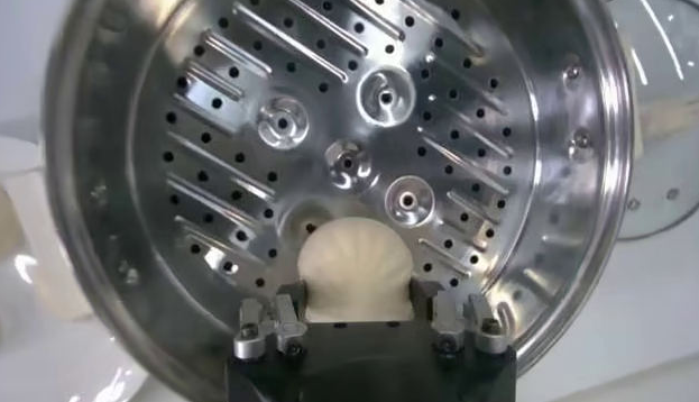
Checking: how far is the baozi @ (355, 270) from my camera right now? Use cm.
23.0 centimetres
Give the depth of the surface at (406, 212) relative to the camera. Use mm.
261 millimetres
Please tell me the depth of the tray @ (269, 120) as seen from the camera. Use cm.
24.4 centimetres
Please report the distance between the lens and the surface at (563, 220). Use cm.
23.7 centimetres
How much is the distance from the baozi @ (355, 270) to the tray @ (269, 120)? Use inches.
4.4 inches
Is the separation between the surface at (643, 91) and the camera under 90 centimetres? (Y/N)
Y
